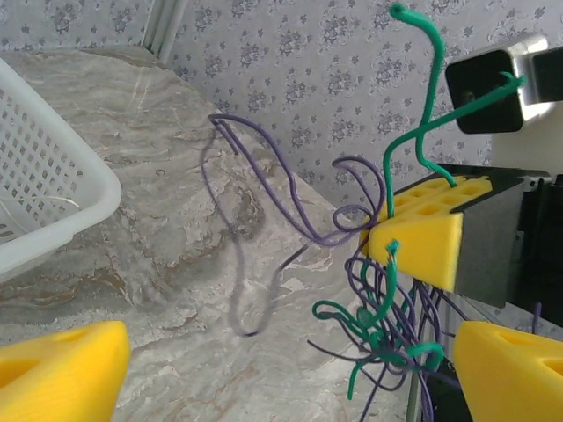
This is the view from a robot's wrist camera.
What is the distance that the fingertips are from the white basket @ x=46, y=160? Report lengths in centimeters. Tell me briefly.
Answer:
Something like 30 centimetres.
